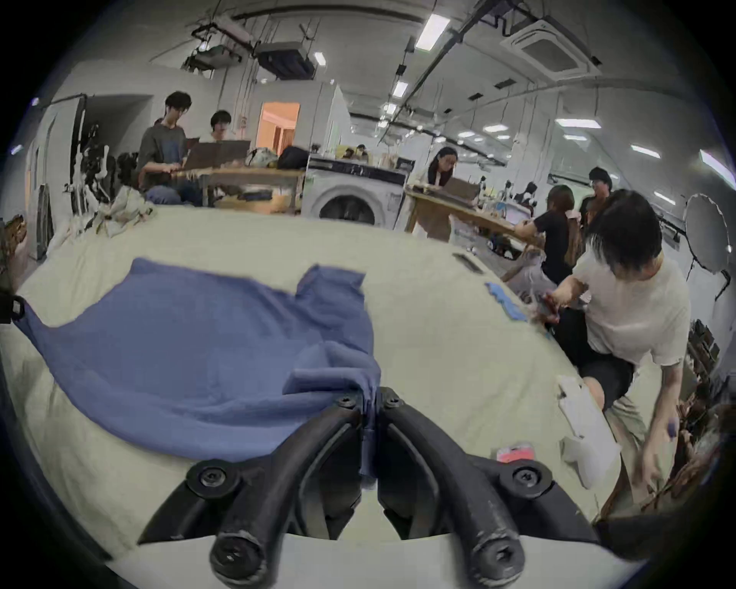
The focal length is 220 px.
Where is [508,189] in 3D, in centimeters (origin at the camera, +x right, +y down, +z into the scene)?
(318.6, -237.5, 389.0)

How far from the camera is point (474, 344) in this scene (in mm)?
403

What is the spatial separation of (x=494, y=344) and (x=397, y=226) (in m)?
1.060

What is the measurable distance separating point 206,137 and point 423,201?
2144mm

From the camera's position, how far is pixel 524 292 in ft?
3.896

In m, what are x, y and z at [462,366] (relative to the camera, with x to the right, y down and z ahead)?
(0.166, 0.125, 0.344)

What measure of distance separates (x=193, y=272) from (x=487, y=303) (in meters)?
0.758

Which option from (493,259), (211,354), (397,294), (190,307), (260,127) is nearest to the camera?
(211,354)

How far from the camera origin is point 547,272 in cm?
98.6

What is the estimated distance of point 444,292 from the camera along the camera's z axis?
22.07 inches

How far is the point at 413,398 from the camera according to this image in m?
0.276

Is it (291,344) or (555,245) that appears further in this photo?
(555,245)

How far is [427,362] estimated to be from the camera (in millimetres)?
339

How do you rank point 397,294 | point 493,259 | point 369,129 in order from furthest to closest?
point 369,129
point 493,259
point 397,294

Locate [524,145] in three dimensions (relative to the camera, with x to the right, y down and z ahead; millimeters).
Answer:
(4217, -4024, 3948)

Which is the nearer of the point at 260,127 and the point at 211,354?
the point at 211,354

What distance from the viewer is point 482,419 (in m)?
0.259

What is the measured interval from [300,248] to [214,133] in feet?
6.701

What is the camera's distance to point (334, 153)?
5.822 metres

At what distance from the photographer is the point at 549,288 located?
3.105ft

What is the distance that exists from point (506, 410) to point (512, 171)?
21.995 feet

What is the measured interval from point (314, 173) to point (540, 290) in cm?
146.6

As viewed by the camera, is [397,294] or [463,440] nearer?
[463,440]
